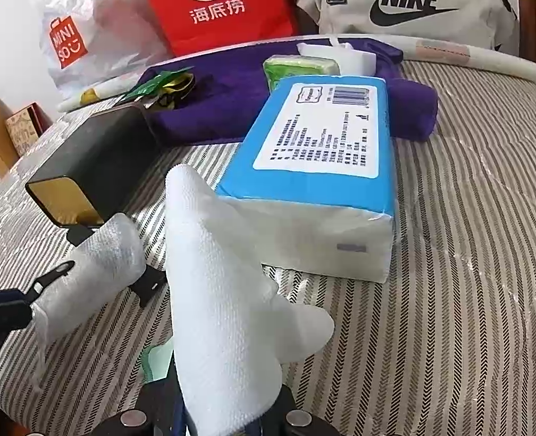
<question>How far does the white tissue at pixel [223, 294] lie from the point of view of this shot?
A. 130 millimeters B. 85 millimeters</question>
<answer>B.</answer>
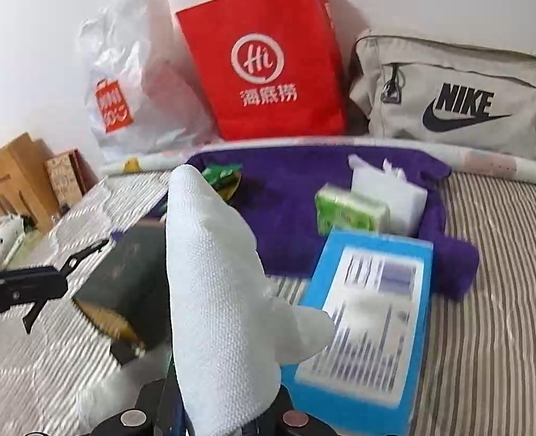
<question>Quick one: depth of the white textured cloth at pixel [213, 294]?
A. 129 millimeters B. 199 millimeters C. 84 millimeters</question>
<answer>C.</answer>
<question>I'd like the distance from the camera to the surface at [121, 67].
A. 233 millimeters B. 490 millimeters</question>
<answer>B.</answer>
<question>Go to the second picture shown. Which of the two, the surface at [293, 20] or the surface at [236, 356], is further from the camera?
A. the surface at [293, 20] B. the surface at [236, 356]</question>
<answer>A.</answer>
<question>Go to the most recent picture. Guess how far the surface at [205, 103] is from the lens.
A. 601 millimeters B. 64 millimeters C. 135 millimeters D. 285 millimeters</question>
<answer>A.</answer>
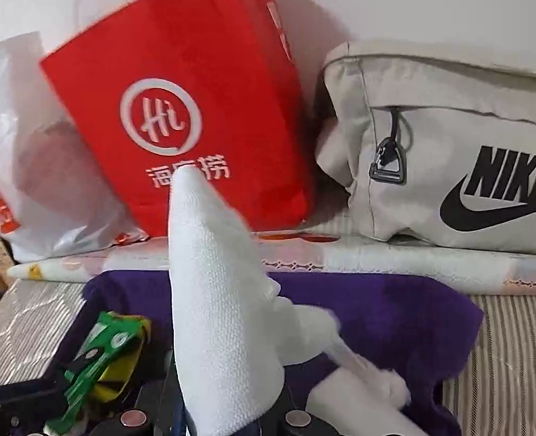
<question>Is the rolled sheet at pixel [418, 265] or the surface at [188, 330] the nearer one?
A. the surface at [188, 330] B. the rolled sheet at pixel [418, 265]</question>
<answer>A.</answer>
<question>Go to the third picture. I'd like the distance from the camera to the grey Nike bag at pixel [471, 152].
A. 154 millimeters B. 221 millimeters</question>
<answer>B.</answer>
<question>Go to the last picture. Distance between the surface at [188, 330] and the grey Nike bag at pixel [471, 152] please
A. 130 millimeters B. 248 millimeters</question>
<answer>B.</answer>
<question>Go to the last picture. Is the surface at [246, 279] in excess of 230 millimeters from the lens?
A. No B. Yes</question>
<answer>A.</answer>
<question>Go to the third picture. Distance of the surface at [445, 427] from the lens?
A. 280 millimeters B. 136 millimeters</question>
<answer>B.</answer>
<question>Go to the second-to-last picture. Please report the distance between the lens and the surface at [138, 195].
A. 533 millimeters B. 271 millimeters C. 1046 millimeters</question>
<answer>A.</answer>
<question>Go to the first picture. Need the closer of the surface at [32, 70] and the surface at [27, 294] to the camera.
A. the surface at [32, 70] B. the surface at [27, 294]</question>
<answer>B.</answer>
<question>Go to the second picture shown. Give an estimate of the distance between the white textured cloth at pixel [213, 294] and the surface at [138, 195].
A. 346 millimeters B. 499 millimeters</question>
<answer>B.</answer>
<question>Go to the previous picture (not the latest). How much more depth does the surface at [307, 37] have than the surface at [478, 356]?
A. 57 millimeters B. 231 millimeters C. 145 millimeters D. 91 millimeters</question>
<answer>B.</answer>
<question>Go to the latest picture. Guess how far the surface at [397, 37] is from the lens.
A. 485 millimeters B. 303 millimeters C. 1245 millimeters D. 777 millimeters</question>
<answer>B.</answer>
